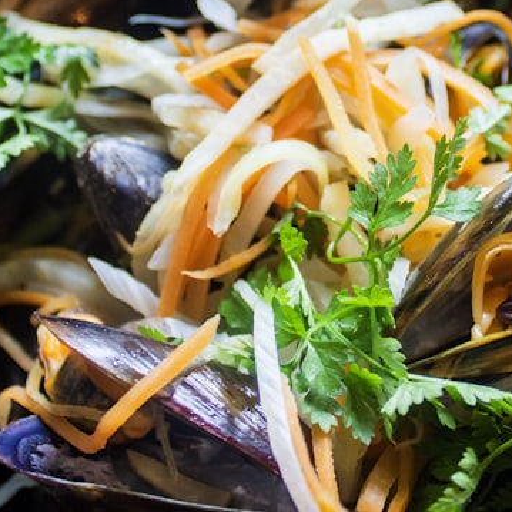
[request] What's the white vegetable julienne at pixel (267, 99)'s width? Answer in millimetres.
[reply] 5 mm
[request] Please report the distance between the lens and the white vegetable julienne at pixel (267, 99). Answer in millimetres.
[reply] 273 mm
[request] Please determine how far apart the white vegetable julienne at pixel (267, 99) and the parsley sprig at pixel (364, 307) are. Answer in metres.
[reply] 0.049 m
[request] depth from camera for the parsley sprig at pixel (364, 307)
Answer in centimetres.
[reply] 24.0 cm
